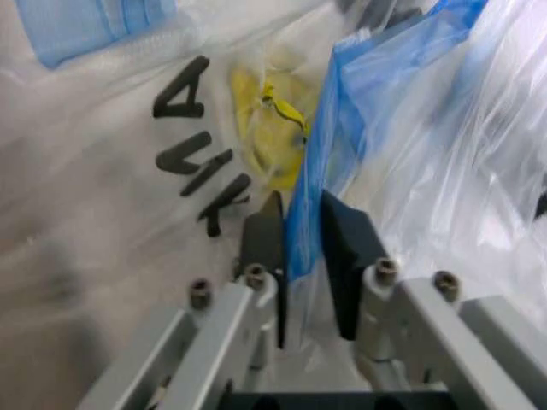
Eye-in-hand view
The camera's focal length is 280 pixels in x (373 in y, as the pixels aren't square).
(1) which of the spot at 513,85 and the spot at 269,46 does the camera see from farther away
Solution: the spot at 269,46
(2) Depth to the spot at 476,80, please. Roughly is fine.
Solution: approx. 0.16 meters
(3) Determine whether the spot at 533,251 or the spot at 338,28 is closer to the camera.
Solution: the spot at 533,251
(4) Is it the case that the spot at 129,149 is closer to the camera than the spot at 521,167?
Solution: no
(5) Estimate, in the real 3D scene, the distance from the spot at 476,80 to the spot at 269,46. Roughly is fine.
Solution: approx. 0.14 meters
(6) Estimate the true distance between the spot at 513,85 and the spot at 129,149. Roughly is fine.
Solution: approx. 0.22 meters
